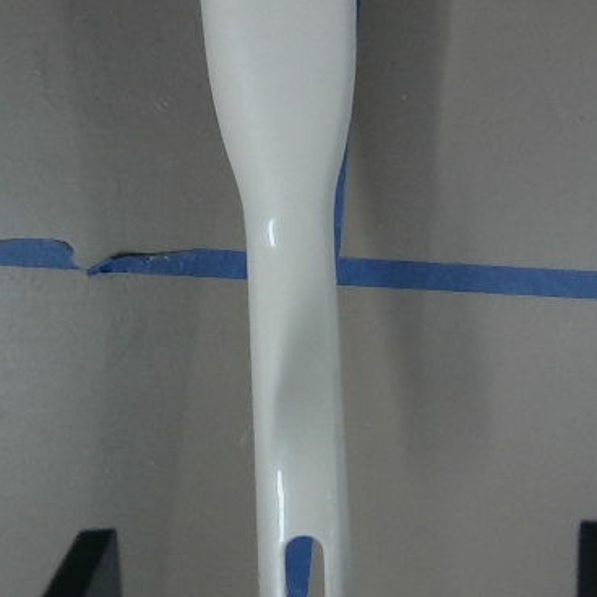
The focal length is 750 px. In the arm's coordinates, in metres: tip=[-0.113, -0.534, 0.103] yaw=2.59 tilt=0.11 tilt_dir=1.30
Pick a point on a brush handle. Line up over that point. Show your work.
Brush handle: pixel (284, 287)
Going straight down, the gripper lands at: (332, 478)
Error right in the picture ≈ -0.010 m
Error up in the picture ≈ 0.047 m
Picture right, in the arm's axes = (cos(yaw), sin(yaw)) = (cos(2.59), sin(2.59)) = (-0.852, 0.524)
Picture up, in the arm's axes = (-sin(yaw), cos(yaw)) = (-0.524, -0.852)
Move = error right × picture right + error up × picture up = -0.010 × (-0.852, 0.524) + 0.047 × (-0.524, -0.852) = (-0.016, -0.045) m
Goal = tip + move = (-0.113, -0.534) + (-0.016, -0.045) = (-0.129, -0.579) m
Length of the move = √((-0.016)² + (-0.045)²) = 0.048 m
Lined up already (within 0.02 m)? 0.048 ≥ 0.02, so no
